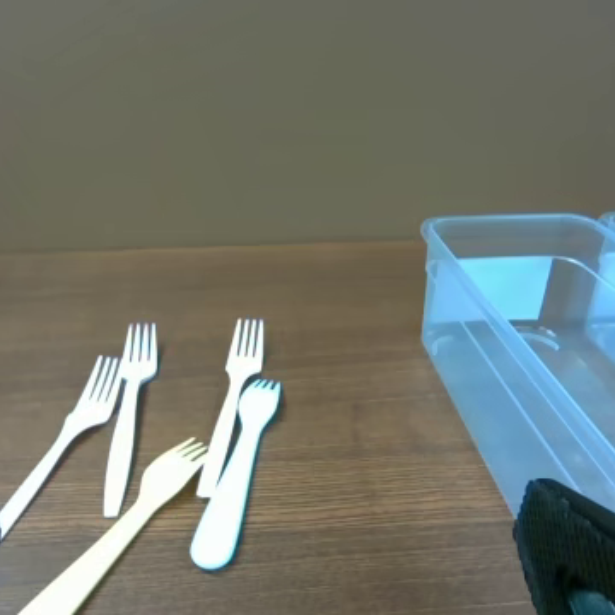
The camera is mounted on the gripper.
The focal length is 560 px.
the white plastic fork located at [91, 415] left-right relation to gripper = Left
estimated depth of the white plastic fork located at [91, 415] = 376 millimeters
